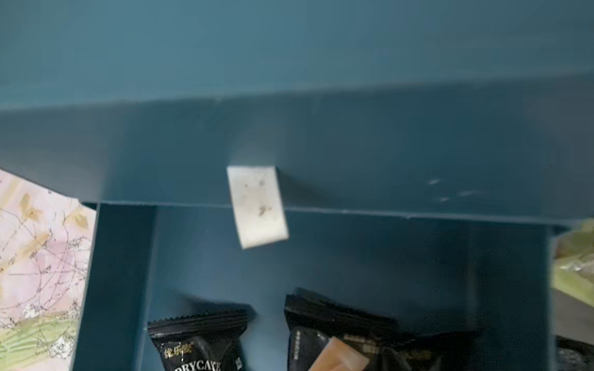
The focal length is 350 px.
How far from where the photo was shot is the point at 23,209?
1.046 feet

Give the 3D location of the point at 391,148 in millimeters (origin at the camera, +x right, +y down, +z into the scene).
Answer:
(18, -7, 78)

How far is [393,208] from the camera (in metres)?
0.118

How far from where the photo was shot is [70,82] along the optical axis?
0.067m

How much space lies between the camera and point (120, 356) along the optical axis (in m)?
0.171

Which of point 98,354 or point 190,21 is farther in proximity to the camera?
point 98,354

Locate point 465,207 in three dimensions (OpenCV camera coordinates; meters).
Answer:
(0.046, 0.007, 0.114)

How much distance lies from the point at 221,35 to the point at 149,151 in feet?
0.104

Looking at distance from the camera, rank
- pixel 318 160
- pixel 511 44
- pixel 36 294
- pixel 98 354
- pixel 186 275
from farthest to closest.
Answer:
1. pixel 36 294
2. pixel 186 275
3. pixel 98 354
4. pixel 318 160
5. pixel 511 44

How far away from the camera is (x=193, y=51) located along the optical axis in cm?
7.1

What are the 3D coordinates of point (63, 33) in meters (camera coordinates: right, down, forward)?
(-0.056, -0.034, 0.077)

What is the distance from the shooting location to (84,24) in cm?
7.6

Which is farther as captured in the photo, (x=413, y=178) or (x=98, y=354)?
(x=98, y=354)

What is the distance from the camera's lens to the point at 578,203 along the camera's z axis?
0.346ft

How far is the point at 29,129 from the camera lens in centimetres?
7.4

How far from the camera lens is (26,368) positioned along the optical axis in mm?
266

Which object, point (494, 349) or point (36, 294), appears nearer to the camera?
point (494, 349)

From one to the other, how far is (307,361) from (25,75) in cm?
15.9

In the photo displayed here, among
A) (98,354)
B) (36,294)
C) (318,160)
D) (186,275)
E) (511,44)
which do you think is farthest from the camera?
(36,294)

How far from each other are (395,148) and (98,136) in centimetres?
6.6

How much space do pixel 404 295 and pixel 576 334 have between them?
0.138 meters

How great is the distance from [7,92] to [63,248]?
0.295 metres
